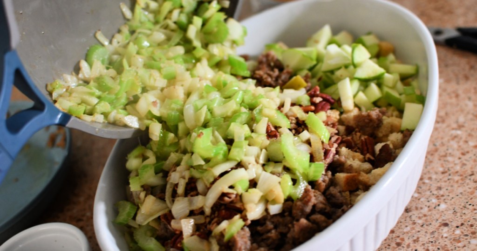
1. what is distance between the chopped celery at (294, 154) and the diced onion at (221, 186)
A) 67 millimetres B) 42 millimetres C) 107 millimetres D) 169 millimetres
B
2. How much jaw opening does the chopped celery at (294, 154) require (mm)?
10 millimetres
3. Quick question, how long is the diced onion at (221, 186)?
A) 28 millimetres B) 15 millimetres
A
